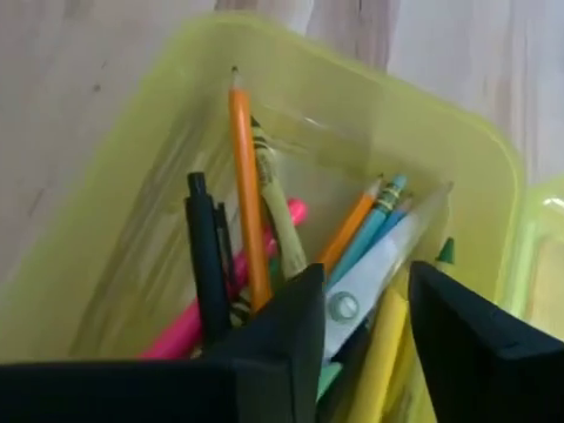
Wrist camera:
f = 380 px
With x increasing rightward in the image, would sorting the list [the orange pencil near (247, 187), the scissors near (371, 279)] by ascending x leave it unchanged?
yes

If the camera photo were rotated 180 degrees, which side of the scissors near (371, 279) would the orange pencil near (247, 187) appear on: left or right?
right

